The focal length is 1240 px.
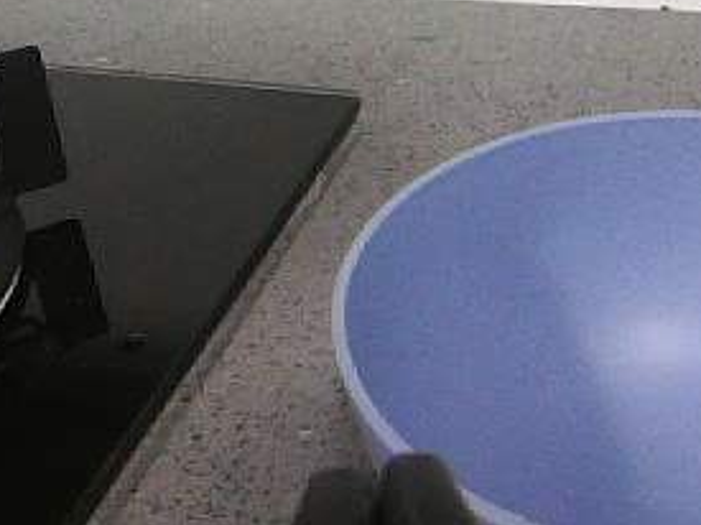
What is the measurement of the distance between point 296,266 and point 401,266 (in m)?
0.103

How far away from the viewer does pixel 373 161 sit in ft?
1.462

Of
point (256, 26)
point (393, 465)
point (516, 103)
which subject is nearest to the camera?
point (393, 465)

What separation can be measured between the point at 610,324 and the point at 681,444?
0.121 ft

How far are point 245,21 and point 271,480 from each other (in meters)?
0.285

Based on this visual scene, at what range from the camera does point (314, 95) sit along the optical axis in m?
0.478

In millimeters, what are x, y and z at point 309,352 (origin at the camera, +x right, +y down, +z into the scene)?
(-12, 26, 360)

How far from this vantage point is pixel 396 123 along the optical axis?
466mm

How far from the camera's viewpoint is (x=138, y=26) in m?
0.557

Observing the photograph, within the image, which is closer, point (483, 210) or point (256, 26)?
point (483, 210)

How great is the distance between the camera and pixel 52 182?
418mm

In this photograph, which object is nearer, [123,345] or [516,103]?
[123,345]

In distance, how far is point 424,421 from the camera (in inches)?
12.00

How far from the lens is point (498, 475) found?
30.0 centimetres

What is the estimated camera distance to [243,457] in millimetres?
327

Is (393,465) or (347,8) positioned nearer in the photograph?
(393,465)

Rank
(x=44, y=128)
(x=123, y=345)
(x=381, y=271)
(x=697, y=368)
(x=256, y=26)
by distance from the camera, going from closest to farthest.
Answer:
(x=381, y=271) → (x=697, y=368) → (x=123, y=345) → (x=44, y=128) → (x=256, y=26)

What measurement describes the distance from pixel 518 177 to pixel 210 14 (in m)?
0.291

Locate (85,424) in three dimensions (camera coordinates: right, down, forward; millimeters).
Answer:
(-71, 43, 337)

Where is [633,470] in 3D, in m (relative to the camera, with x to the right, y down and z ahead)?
(0.067, 0.049, 0.298)

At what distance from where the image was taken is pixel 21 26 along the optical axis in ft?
1.859

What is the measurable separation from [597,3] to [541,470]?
0.300 metres

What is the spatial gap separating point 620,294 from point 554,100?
0.165 metres
